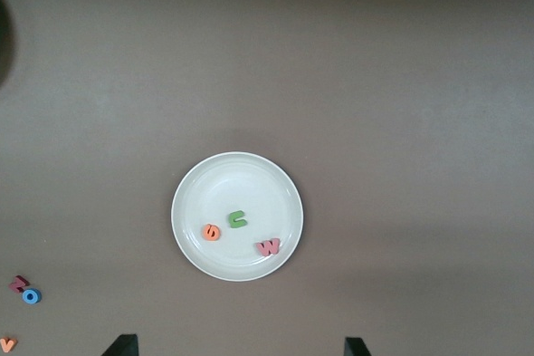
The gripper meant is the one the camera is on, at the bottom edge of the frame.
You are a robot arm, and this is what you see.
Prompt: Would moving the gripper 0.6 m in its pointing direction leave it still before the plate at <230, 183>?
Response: no

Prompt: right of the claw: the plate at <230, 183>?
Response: no

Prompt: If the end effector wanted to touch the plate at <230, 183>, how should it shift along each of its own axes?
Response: 0.042 m left, 0.067 m up and 0.386 m forward

